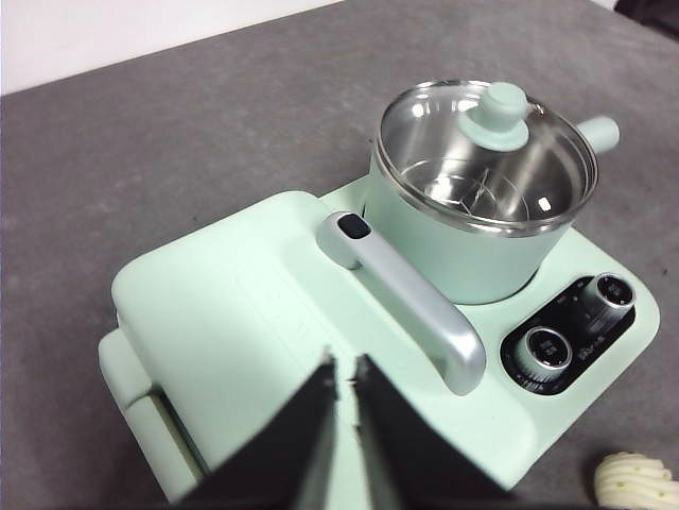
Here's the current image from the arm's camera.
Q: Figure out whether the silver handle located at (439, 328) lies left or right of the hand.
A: I'm going with right.
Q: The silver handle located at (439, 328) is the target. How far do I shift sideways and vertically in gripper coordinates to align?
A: It's 5.1 centimeters right and 6.3 centimeters down in the gripper's frame.
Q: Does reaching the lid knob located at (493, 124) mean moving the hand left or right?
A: right
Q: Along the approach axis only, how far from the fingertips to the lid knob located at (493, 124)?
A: About 22.4 centimeters along the axis.
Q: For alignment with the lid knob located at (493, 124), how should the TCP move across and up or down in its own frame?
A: The in-plane displacement from the gripper axis to the lid knob located at (493, 124) amounts to 9.6 centimeters right and 4.0 centimeters up.
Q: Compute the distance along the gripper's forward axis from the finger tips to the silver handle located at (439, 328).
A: I'd say 13.6 centimeters.
